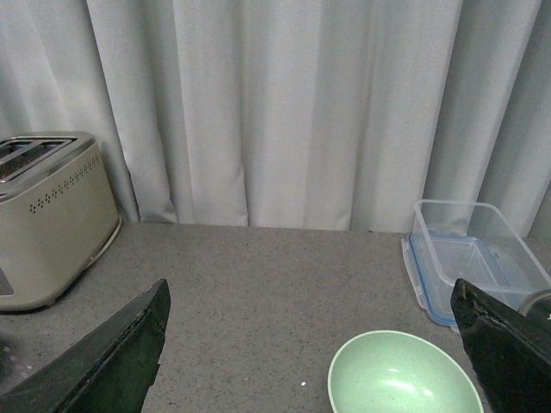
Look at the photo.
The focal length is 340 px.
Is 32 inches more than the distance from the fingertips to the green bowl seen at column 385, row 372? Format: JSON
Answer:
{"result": true}
